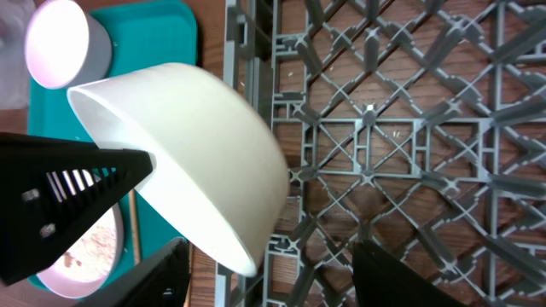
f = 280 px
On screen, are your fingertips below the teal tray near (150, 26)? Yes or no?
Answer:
yes
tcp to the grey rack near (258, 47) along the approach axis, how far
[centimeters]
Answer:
22.6 centimeters
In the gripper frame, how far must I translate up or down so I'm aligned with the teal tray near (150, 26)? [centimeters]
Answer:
7.1 centimeters up
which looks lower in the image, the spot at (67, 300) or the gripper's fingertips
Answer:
the spot at (67, 300)
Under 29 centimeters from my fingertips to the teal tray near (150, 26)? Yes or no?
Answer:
no
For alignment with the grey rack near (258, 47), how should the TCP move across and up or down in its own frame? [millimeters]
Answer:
13 millimeters left, 52 millimeters up
